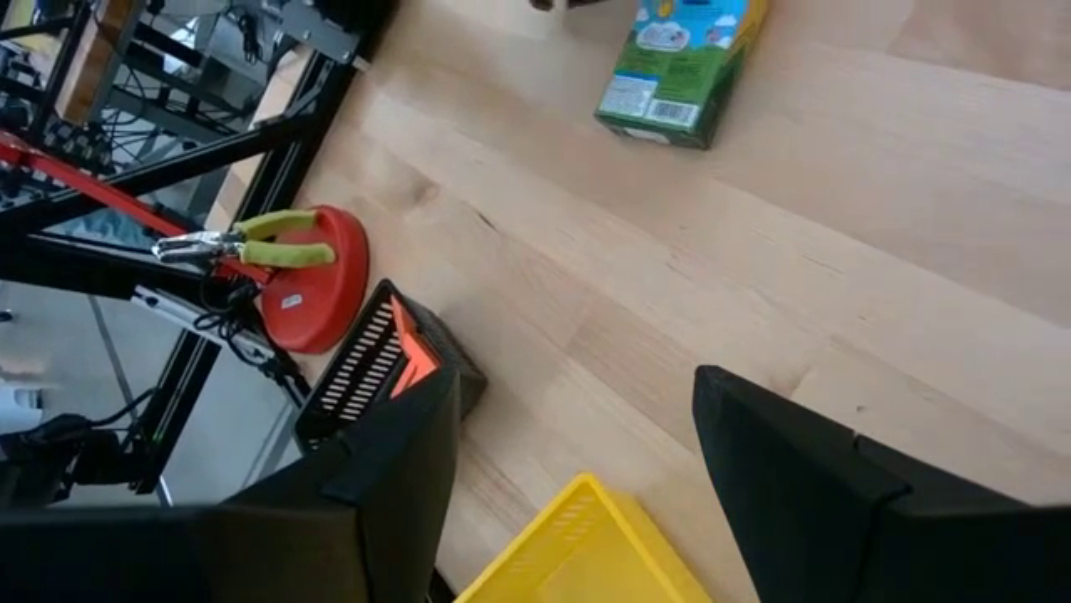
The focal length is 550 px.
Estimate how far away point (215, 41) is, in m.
2.672
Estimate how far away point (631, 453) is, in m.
0.322
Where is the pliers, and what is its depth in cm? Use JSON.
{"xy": [210, 245], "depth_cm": 45.3}
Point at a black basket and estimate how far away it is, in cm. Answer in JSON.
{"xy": [355, 386], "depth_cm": 44.3}
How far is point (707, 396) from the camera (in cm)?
10.0
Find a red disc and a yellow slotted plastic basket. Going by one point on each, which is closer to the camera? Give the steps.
Red disc: at (313, 295), depth: about 50.6 cm
Yellow slotted plastic basket: at (589, 555), depth: about 31.8 cm
Depths: 31.8 < 50.6
Answer: yellow slotted plastic basket
